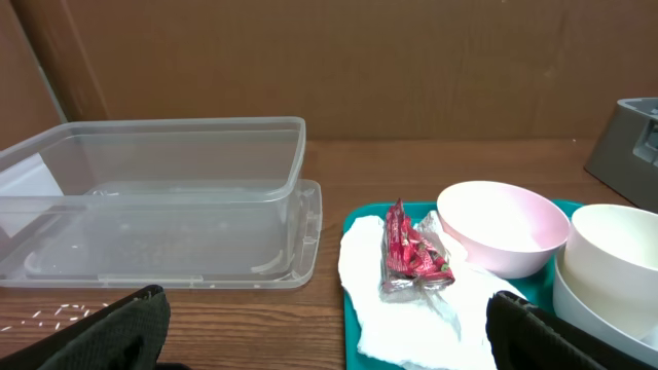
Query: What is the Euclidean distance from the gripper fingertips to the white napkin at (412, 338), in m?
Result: 0.185 m.
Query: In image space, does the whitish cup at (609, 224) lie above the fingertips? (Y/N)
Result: Y.
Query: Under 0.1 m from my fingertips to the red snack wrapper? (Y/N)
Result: N.
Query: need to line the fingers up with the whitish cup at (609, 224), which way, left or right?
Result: Right.
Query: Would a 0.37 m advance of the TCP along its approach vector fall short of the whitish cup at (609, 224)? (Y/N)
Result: N.
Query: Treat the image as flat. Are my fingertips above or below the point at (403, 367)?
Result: Above.
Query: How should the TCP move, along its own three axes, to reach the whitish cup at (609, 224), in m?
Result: 0.220 m to the right, 0.069 m down, 0.151 m forward.
